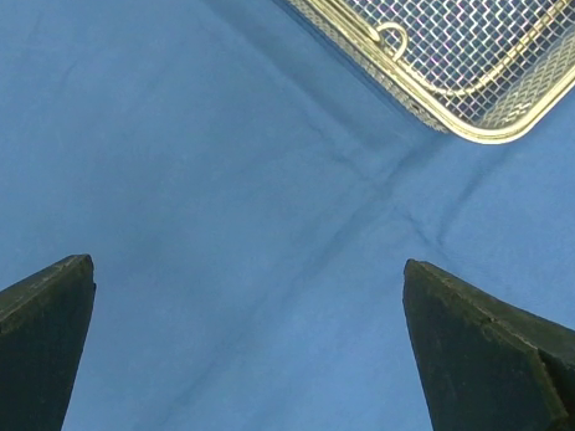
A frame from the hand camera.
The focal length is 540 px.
How far away does pixel [364, 160] sit from the point where this was shot? In centimeters, please.
=> roughly 31.1 cm
How far off is pixel [267, 291] from whoever took this picture? In centimeters, please.
=> roughly 32.1 cm
Determine the distance from pixel [267, 291] to pixel [297, 275]. In centimeters, please.
=> roughly 2.0 cm
How far apart are pixel [475, 112] and pixel [32, 270] in real space, point to point? In centimeters, please.
=> roughly 28.0 cm
